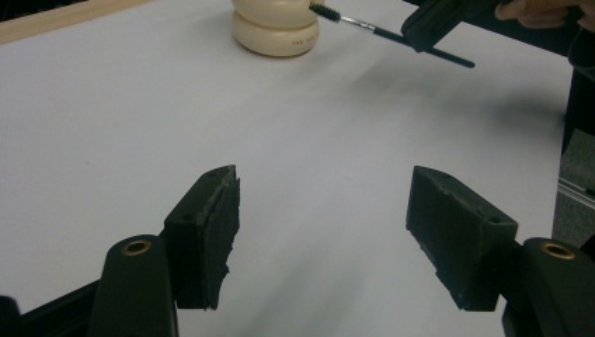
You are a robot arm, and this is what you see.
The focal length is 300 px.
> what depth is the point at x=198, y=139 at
9.7in
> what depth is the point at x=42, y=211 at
7.5in
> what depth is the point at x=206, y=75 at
12.0in
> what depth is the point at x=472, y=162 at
10.6in
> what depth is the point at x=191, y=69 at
12.1in
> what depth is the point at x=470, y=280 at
2.9in
